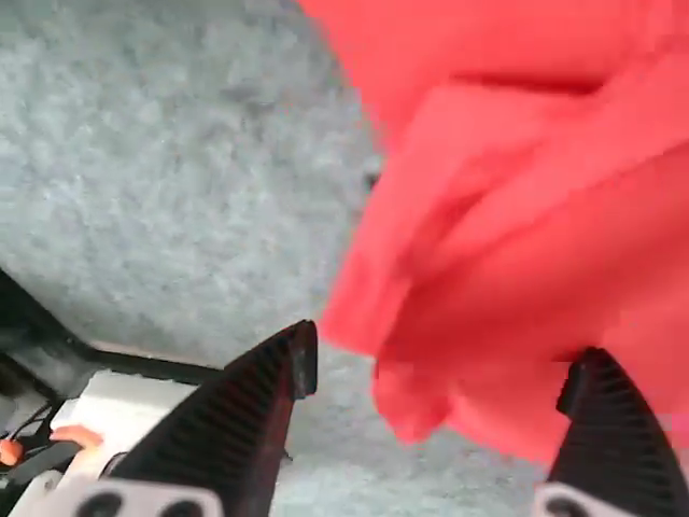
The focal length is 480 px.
**Question:** The spot at (x=162, y=480) vs the spot at (x=416, y=98), which is nearer the lens? Tell me briefly.
**Answer:** The spot at (x=162, y=480).

**Question:** The spot at (x=283, y=301) vs the spot at (x=670, y=470), which is nearer the lens? Tell me briefly.
**Answer:** The spot at (x=670, y=470).

**Question:** The spot at (x=349, y=266) vs the spot at (x=215, y=42), which is nearer the lens? Tell me briefly.
**Answer:** The spot at (x=215, y=42).

**Question:** What's the depth of the spot at (x=18, y=265) in this frame? Tell me briefly.
**Answer:** Roughly 18.8 cm.

**Question:** If I drew a straight line from the spot at (x=283, y=301) to the spot at (x=670, y=470), how long would it be? Tell me briefly.
**Answer:** Roughly 12.7 cm.

**Question:** I'd like to know the distance between the spot at (x=416, y=98) and the spot at (x=215, y=42). Tell me briefly.
**Answer:** Roughly 5.3 cm.

